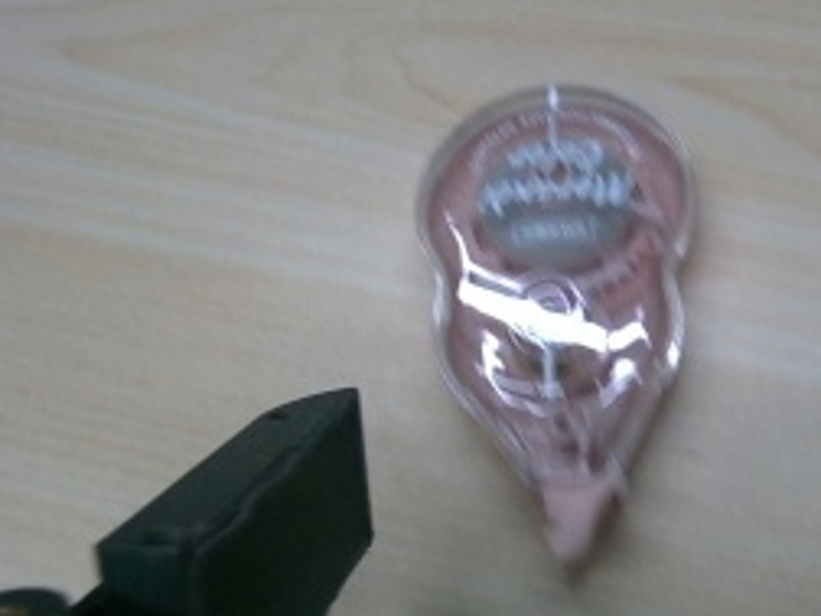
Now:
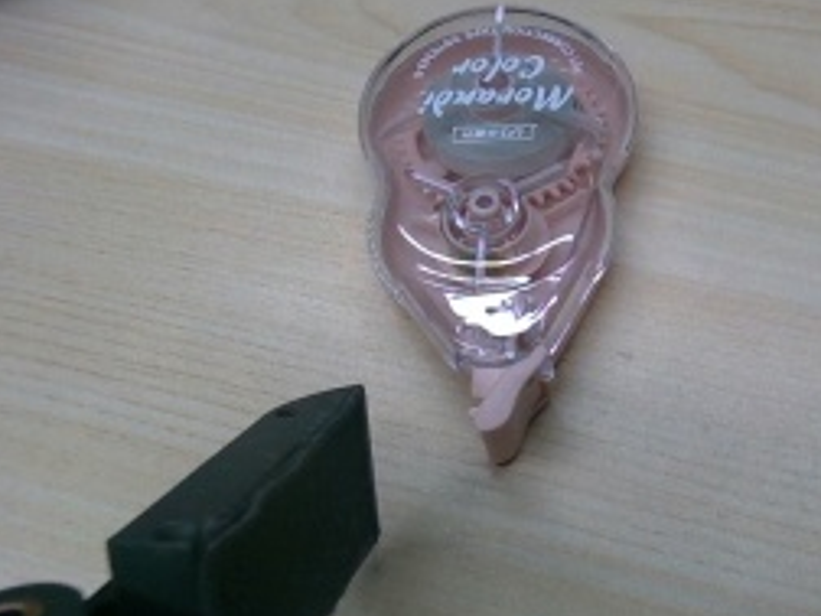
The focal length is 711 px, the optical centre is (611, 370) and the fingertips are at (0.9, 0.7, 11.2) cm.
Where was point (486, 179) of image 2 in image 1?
[548, 275]
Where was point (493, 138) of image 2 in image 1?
[554, 234]
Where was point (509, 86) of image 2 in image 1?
[567, 177]
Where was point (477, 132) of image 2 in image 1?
[537, 227]
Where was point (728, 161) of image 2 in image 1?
[789, 237]
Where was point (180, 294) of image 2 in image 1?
[249, 395]
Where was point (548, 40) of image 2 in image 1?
[604, 124]
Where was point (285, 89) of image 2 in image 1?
[339, 170]
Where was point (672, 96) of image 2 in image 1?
[730, 167]
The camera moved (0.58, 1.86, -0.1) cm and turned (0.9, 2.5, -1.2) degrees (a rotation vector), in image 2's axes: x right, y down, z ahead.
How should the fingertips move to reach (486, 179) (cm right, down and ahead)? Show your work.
In image 1: (548, 275)
Lens distortion: small
With the camera's turn undone = (548, 275) rotated by (-0.9, -2.5, 1.2) degrees = (519, 284)
Shift in y = 284 − 179 = 105 px
Pixels from centre = 284 − 370 = -86 px
Depth = (focal length × move down − pixels from centre × move ahead) ÷ shift = (711 × 1.86 − (-86) × (-0.1)) ÷ 105 = (1322.46 − 8.6) ÷ 105 = 1313.86 ÷ 105 = 12.5 cm
Right of the camera = (x − centre x) × depth ÷ focal length = (486 − 611) × 12.5 ÷ 711 = -2.2 cm
Down from the camera = (y − centre y) × depth ÷ focal length = (179 − 370) × 12.5 ÷ 711 = -3.4 cm
Offset = (right, down, depth) − fingertips = (-2.2, -3.4, 12.5) − (0.9, 0.7, 11.2) = (-3.1, -4.1, 1.3) cm
Would the fingertips close on that exact spot? no
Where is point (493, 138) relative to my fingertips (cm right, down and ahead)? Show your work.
In image 1: (554, 234)
Lens distortion: small
With the camera's turn undone = (554, 234) rotated by (-0.9, -2.5, 1.2) degrees = (526, 243)
Shift in y = 243 − 138 = 105 px
Pixels from centre = 243 − 370 = -127 px
Depth = (focal length × move down − pixels from centre × move ahead) ÷ shift = (711 × 1.86 − (-127) × (-0.1)) ÷ 105 = (1322.46 − 12.7) ÷ 105 = 1309.76 ÷ 105 = 12.5 cm
Right of the camera = (x − centre x) × depth ÷ focal length = (493 − 611) × 12.5 ÷ 711 = -2.1 cm
Down from the camera = (y − centre y) × depth ÷ focal length = (138 − 370) × 12.5 ÷ 711 = -4.1 cm
Offset = (right, down, depth) − fingertips = (-2.1, -4.1, 12.5) − (0.9, 0.7, 11.2) = (-3.0, -4.8, 1.3) cm
Would the fingertips close on that exact spot? no
